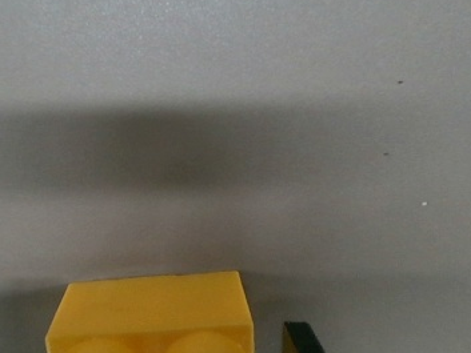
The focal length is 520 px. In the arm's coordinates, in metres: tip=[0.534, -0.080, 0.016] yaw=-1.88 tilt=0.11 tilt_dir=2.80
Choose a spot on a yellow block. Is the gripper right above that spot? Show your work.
Yellow block: pixel (152, 345)
Going straight down, the gripper lands at: (131, 332)
Error right in the image ≈ 0.007 m
Error up in the image ≈ 0.001 m
Image right, in the arm's axes = (cos(yaw), sin(yaw)) = (cos(-1.88), sin(-1.88)) = (-0.304, -0.953)
Image up, in the arm's axes = (-sin(yaw), cos(yaw)) = (0.953, -0.304)
Move = error right · image right + error up · image up = 0.007 · (-0.304, -0.953) + 0.001 · (0.953, -0.304) = (-0.001, -0.007) m
Target = tip + move = (0.534, -0.080) + (-0.001, -0.007) = (0.533, -0.087) m
Length of the move = √((-0.001)² + (-0.007)²) = 0.007 m
Lined up (within 0.02 m)? 0.007 < 0.02, so yes
